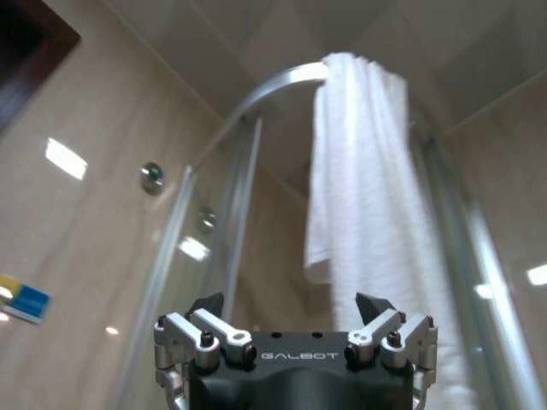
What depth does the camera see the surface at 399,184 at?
530mm or so.
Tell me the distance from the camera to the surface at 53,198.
Looks like 853mm.
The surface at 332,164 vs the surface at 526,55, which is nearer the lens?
The closer one is the surface at 332,164.
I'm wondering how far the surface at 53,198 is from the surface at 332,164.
They're about 844mm apart.
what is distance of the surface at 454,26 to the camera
About 1061mm.
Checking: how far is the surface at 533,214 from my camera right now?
977mm.
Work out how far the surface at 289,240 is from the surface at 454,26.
I'd say 1048mm.
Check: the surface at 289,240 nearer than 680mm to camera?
No
